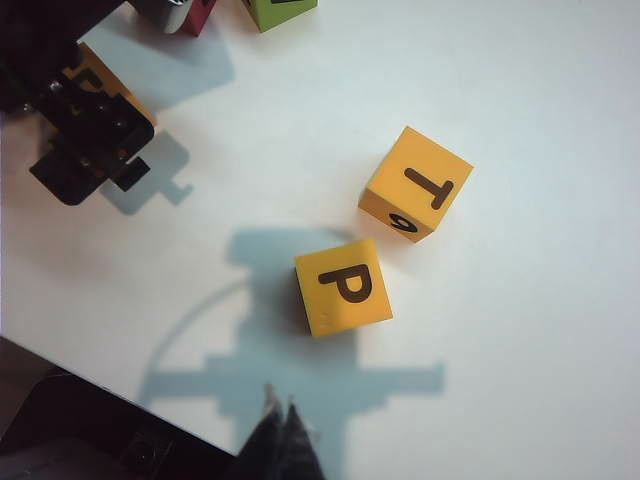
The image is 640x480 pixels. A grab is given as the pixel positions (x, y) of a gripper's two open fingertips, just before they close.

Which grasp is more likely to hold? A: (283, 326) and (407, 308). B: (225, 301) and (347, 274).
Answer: A

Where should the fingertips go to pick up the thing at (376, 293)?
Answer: [[286, 302], [390, 276]]

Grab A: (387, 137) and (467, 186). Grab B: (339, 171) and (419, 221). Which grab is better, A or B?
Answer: A

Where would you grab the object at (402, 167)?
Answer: [[365, 161], [454, 218]]

